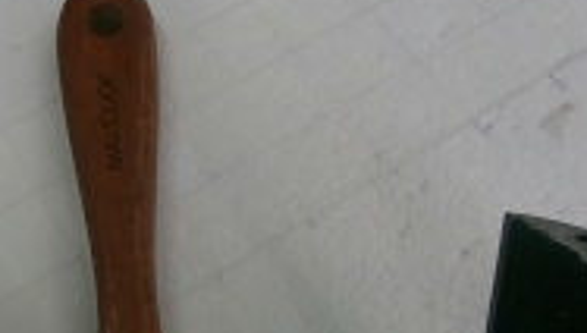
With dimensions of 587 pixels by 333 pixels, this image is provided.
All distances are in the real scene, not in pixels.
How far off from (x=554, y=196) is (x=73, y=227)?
0.107 meters

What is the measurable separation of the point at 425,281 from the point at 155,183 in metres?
0.061

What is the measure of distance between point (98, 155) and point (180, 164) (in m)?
0.021

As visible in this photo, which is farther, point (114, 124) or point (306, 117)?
point (306, 117)

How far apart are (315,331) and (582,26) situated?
10.5cm

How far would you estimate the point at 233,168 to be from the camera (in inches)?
6.27

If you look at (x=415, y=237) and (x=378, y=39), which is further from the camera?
(x=378, y=39)

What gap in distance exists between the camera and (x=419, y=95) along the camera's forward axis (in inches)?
6.86

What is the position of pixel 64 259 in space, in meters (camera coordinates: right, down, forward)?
(-0.050, 0.020, 0.144)

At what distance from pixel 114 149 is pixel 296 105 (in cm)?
4.7

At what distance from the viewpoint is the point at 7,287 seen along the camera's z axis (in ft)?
0.457

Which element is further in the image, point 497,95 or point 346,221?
point 497,95

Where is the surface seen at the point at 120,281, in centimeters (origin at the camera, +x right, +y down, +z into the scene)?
(-3.4, 2.3, 13.2)

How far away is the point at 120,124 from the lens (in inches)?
5.78

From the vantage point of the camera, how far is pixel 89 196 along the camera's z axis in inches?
5.54

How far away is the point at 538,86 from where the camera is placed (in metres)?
0.179

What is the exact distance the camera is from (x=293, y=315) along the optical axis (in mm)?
144

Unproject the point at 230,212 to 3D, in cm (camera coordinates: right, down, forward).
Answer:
(-1.4, 1.0, 15.4)

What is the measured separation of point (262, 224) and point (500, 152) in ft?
0.190

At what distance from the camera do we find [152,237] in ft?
0.464

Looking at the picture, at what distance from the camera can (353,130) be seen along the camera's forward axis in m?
0.167
